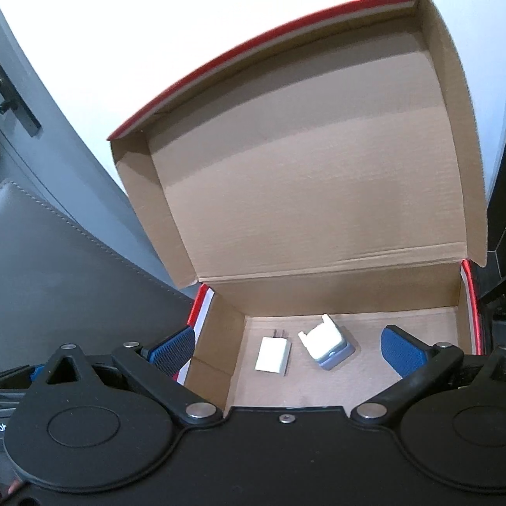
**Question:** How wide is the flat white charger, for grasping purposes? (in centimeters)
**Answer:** Close to 4.1 cm.

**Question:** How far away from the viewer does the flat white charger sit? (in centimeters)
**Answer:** Depth: 36.9 cm.

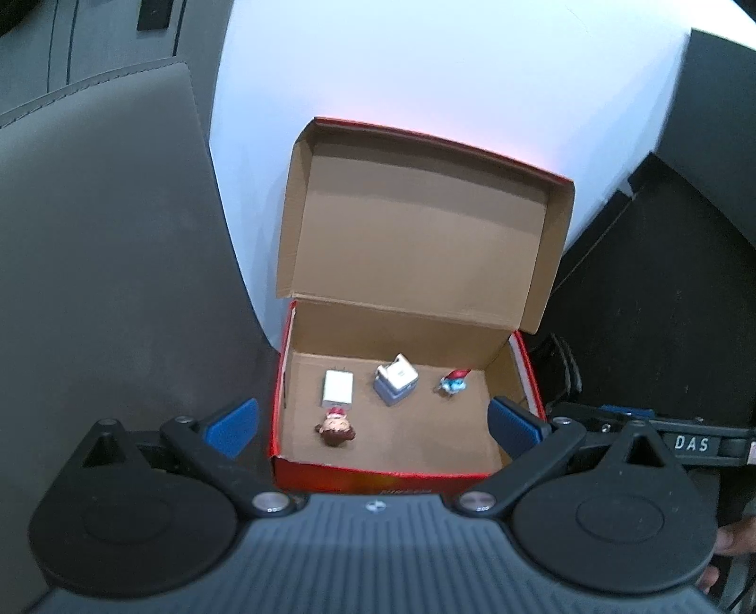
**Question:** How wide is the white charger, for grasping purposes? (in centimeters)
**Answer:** Close to 3.9 cm.

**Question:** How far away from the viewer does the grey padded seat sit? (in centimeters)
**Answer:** Depth: 15.5 cm.

